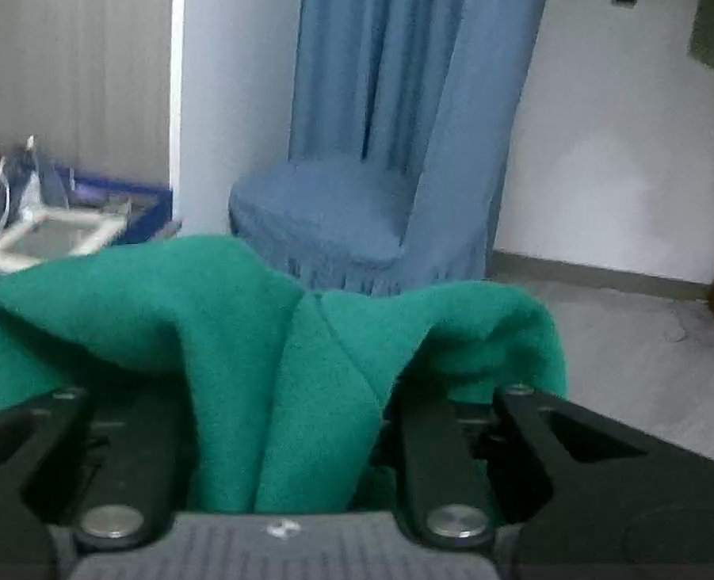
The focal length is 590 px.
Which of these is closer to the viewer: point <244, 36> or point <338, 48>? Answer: point <244, 36>
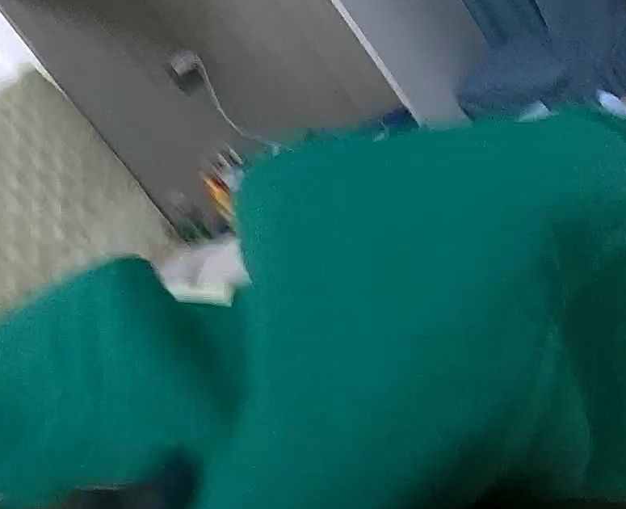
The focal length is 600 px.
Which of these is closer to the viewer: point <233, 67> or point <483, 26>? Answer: point <233, 67>
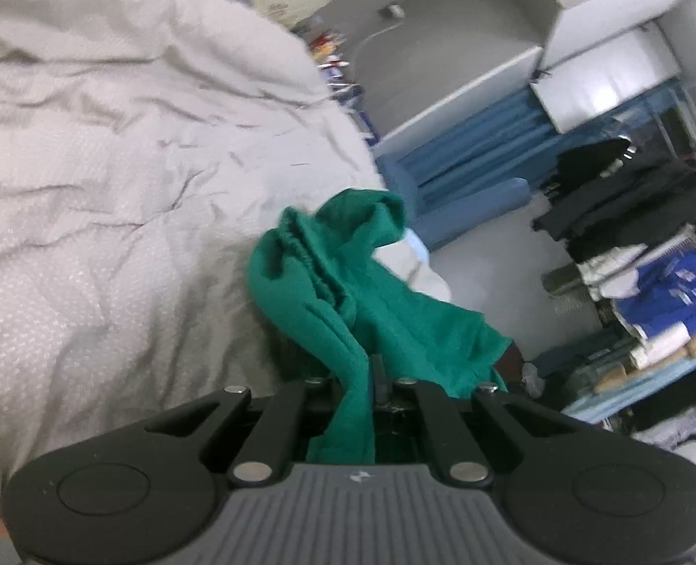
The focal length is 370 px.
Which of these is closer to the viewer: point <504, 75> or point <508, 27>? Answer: point <508, 27>
